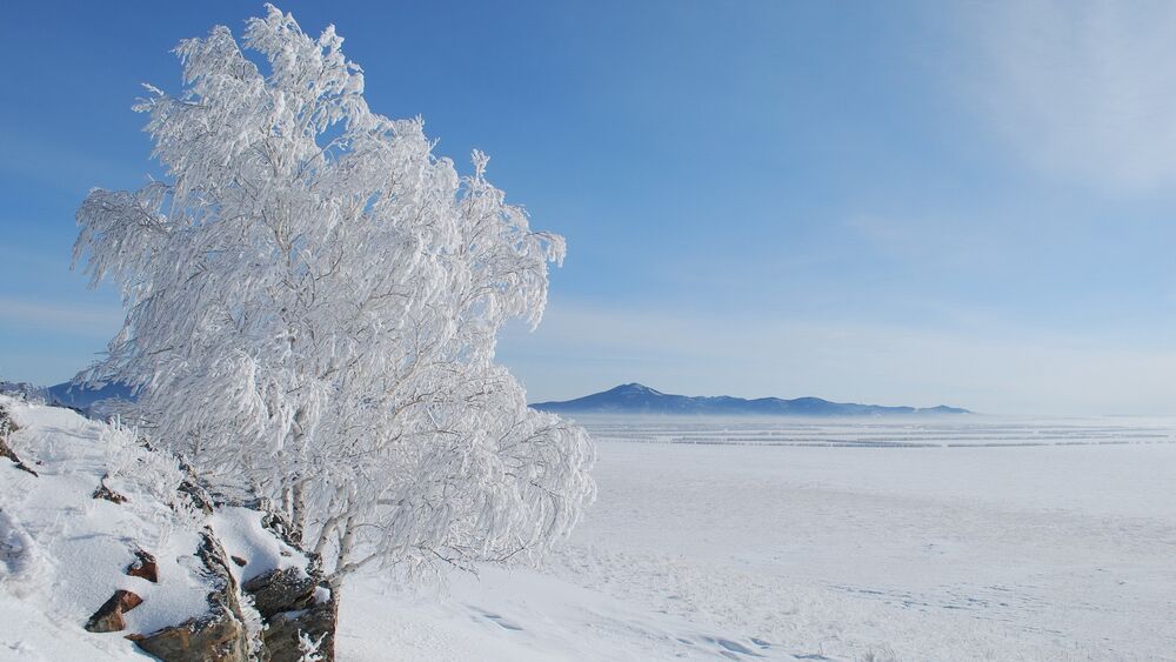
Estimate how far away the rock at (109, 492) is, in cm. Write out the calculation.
Edges: (99, 482), (125, 502)
Real size ~ 24.5 cm
Size in pixels = sqrt((125 - 99)**2 + (502 - 482)**2) = 33 px
Focal length ~ 740 px
Depth = focal length * real size / size in pixels = 740 * 24.5 / 33 = 549.4 cm
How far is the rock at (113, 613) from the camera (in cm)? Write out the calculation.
Edges: (133, 591), (93, 632)
Real size ~ 36.8 cm
Size in pixels = sqrt((133 - 93)**2 + (632 - 591)**2) = 57 px
Depth = focal length * real size / size in pixels = 740 * 36.8 / 57 = 477.8 cm
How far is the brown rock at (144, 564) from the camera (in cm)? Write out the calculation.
Edges: (127, 568), (158, 578)
Real size ~ 22.9 cm
Size in pixels = sqrt((158 - 127)**2 + (578 - 568)**2) = 33 px
Depth = focal length * real size / size in pixels = 740 * 22.9 / 33 = 513.5 cm
